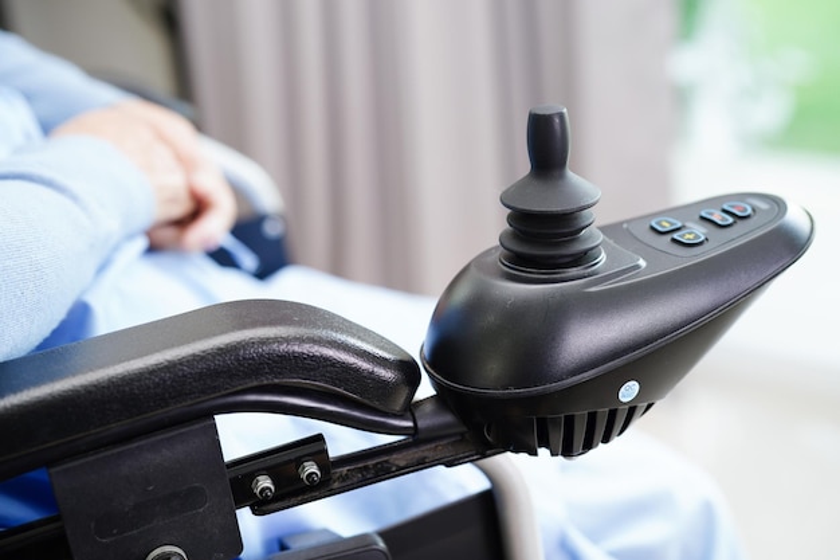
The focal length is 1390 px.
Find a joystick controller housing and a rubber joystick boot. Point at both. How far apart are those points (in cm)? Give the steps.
Joystick controller housing: at (593, 302), depth ≈ 49.3 cm
Rubber joystick boot: at (550, 206), depth ≈ 50.0 cm
Gap in the image plane ≈ 3.8 cm
Depth gap = 50.0 - 49.3 = 0.7 cm
Straight-line distance = √(gap in the image plane² + depth gap²) = √(3.8² + 0.7²) = 3.9 cm
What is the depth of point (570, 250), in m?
0.51
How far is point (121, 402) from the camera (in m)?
0.47
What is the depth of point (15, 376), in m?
0.47
